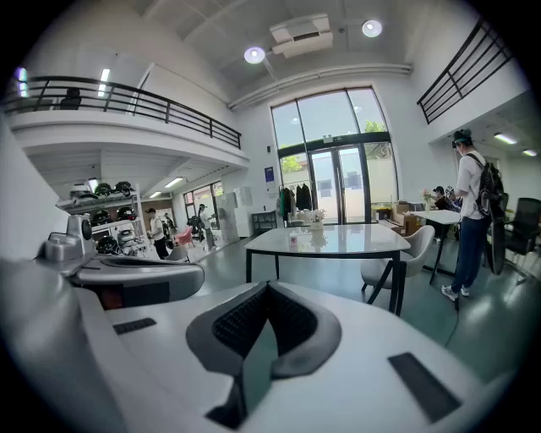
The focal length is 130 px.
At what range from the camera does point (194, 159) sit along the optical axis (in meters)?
3.086

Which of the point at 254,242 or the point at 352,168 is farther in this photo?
the point at 352,168

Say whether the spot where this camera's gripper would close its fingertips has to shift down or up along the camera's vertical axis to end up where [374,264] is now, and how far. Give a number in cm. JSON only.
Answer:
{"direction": "down", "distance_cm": 30.9}

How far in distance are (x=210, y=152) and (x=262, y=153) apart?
172.0 centimetres

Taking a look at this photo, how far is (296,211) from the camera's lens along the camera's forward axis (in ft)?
12.128

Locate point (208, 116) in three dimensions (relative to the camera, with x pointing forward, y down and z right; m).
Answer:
(2.698, -2.816, -1.653)

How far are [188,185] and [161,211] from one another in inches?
71.27

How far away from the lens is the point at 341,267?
164.0cm

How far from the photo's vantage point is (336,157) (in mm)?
3243

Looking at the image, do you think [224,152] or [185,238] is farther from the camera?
[185,238]

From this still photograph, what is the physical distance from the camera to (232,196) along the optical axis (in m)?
4.102

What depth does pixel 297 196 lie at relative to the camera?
11.543 ft

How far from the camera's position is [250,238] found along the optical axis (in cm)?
403.2

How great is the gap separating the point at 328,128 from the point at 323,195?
206.6cm

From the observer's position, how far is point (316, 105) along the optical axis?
10.225 feet

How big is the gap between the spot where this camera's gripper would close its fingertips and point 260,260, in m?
2.335

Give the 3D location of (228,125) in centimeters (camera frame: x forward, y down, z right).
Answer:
(352.7, -310.9, -133.9)

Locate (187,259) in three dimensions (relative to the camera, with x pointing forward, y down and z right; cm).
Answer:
(241.9, 83.6, -177.1)

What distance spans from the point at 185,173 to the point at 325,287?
517.2 cm

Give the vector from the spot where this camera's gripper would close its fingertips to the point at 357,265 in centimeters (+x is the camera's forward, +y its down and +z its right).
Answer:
(148.0, 60.9, 127.6)

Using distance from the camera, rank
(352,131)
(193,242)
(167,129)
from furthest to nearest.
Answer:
(193,242) → (352,131) → (167,129)

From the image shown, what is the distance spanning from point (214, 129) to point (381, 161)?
4820 mm

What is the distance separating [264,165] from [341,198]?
2559mm

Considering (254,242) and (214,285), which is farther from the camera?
(214,285)

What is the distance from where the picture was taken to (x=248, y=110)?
373.3 cm

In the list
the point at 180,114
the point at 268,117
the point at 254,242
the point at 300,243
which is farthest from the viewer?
the point at 268,117

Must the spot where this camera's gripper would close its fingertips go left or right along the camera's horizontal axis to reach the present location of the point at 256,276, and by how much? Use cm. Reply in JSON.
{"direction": "left", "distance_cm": 18.4}
